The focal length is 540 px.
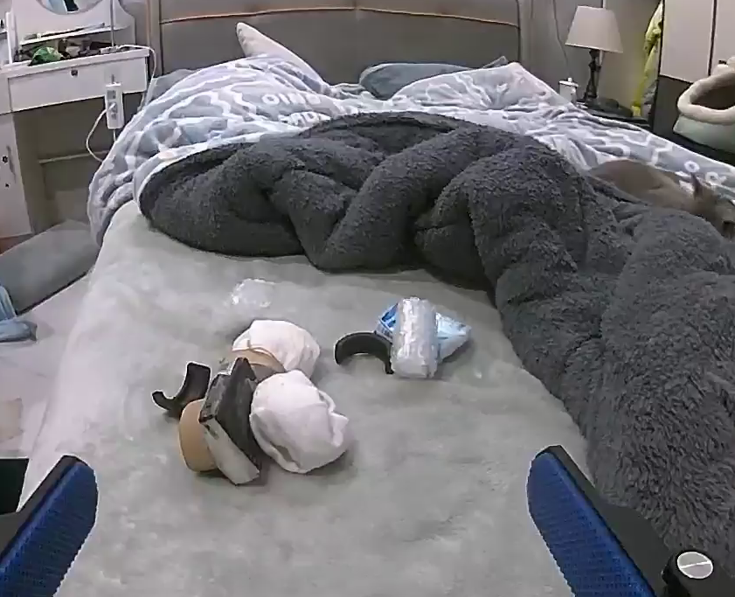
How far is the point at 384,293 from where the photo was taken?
56.4 centimetres

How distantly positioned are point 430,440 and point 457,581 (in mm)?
118

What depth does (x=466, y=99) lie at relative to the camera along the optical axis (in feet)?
5.582

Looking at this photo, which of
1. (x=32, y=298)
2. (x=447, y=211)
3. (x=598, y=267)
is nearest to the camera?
(x=598, y=267)

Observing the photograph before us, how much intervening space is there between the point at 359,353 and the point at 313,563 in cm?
21.6

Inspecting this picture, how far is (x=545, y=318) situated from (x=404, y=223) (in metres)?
0.205

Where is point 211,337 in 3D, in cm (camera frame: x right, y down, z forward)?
(-14.1, 3.6, 47.1)

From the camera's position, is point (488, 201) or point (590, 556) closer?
point (590, 556)

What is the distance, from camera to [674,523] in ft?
0.700

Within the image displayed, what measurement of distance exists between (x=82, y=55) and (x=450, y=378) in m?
1.790

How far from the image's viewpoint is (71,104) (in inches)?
64.69

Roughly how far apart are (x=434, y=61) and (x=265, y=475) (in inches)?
78.10

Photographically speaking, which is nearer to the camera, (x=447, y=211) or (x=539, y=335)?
(x=539, y=335)

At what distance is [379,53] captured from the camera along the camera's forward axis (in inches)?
74.77

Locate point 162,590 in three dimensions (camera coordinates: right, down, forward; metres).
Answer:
(-0.105, 0.157, 0.240)

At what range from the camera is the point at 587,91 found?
7.596 ft

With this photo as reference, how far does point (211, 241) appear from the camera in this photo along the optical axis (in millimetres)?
630

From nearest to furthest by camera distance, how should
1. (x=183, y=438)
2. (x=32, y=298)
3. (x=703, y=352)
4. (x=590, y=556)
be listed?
(x=590, y=556) < (x=703, y=352) < (x=183, y=438) < (x=32, y=298)

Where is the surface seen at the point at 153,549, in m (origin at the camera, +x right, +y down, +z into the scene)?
(-0.119, 0.145, 0.265)

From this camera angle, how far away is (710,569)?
0.065 metres

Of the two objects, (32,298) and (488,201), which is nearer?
(488,201)

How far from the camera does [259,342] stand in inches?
15.70

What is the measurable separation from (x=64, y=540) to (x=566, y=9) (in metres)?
2.796
